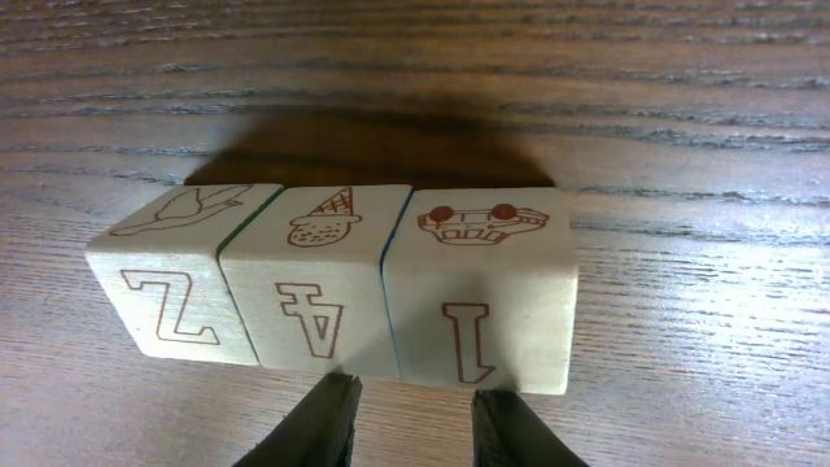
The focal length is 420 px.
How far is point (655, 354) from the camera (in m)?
0.10
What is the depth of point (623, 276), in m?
0.10
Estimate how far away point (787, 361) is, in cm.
9.7
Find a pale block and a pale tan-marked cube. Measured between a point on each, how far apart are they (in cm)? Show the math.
Pale block: at (480, 265), depth ~ 6.5 cm
Pale tan-marked cube: at (301, 260), depth ~ 7.1 cm
Gap across the image ~ 2.9 cm
Depth gap = 7.1 - 6.5 = 0.6 cm
Distance = sqrt(gap across the image**2 + depth gap**2) = sqrt(2.9**2 + 0.6**2) = 3.0 cm
